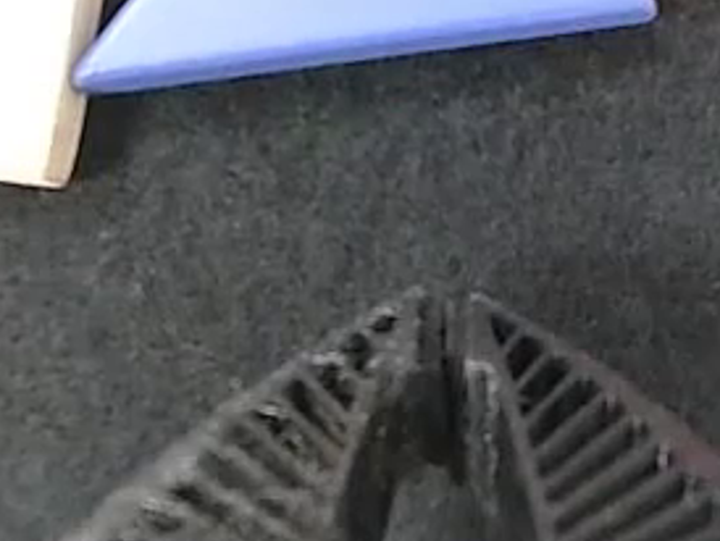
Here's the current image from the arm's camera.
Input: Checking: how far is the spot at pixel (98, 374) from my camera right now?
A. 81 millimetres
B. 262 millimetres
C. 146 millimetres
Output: C
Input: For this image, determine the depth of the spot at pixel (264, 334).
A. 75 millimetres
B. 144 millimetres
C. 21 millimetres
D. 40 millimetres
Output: B
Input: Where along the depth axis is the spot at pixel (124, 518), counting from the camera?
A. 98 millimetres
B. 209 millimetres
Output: A
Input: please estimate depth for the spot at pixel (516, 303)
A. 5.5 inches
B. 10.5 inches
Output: A
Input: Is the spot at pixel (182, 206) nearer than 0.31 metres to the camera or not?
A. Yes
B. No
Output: A
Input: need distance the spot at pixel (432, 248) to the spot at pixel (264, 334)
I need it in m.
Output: 0.022 metres
